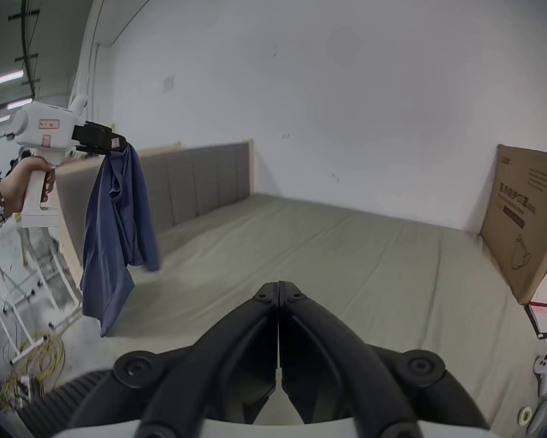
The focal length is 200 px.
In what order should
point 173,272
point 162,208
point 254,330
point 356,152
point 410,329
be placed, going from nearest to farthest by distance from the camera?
point 254,330, point 410,329, point 173,272, point 162,208, point 356,152

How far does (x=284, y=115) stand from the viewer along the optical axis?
1149mm

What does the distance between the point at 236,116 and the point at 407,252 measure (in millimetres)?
1351

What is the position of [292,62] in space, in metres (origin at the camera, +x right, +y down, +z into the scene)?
(0.113, -0.948, 0.986)

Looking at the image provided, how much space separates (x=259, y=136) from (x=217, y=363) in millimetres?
1382

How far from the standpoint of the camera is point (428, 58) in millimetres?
597

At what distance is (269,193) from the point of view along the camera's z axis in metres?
1.406

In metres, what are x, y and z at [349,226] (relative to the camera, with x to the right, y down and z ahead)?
(0.361, 0.041, 0.924)

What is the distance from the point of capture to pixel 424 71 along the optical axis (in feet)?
2.101

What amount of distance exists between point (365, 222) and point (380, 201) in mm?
184

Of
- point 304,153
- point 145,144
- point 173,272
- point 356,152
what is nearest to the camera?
point 173,272

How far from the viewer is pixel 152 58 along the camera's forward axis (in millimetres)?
1599

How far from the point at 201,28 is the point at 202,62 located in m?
0.387

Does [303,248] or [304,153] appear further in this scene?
[304,153]

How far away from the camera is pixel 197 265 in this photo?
0.661 metres

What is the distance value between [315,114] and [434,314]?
3.615 feet

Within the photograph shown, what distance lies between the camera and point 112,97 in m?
2.477

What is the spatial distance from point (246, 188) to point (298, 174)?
370mm

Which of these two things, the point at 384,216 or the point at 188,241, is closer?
the point at 188,241

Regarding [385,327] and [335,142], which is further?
[335,142]

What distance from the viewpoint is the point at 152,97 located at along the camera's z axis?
177.5 cm

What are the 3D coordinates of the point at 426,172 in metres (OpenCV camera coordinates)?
(0.795, -0.223, 0.839)

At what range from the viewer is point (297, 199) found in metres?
1.304
